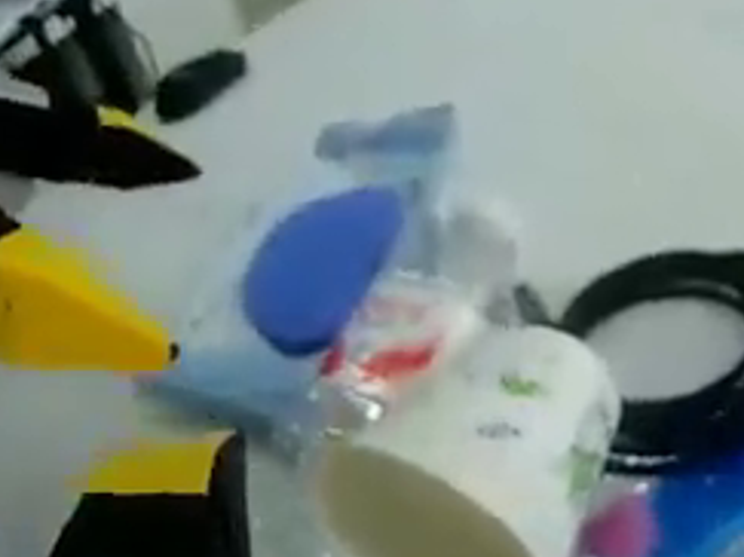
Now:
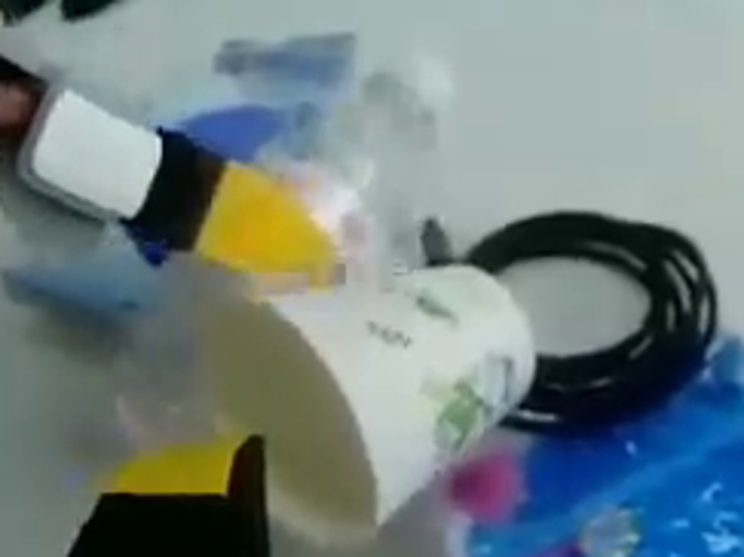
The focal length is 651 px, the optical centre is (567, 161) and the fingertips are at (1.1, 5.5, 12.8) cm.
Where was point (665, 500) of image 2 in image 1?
out of view
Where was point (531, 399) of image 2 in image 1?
[638, 443]
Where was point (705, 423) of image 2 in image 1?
out of view
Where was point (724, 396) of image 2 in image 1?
out of view
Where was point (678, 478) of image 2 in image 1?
out of view
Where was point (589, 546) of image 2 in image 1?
out of view
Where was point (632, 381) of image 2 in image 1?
out of view
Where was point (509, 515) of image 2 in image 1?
out of view
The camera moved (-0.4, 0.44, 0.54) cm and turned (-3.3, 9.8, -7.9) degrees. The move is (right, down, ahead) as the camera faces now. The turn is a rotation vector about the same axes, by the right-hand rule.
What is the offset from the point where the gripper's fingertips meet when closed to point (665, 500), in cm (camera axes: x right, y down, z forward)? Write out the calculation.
In image 1: out of view, so can't triangulate
Depth ≈ 17.0 cm
Right of the camera ≈ 2.9 cm
Down from the camera ≈ 9.9 cm
From the fingertips = (right, down, depth) − fingertips = (2.9, 9.9, 17.0) − (1.1, 5.5, 12.8) = (1.8, 4.4, 4.2) cm
Would the fingertips close on that exact spot? no
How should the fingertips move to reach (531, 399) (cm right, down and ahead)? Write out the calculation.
In image 1: (638, 443)
Lens distortion: too large to triangulate
Depth ≈ 20.9 cm
Right of the camera ≈ -1.2 cm
Down from the camera ≈ 8.0 cm
From the fingertips = (right, down, depth) − fingertips = (-1.2, 8.0, 20.9) − (1.1, 5.5, 12.8) = (-2.3, 2.5, 8.1) cm
Would the fingertips close on that exact spot? no
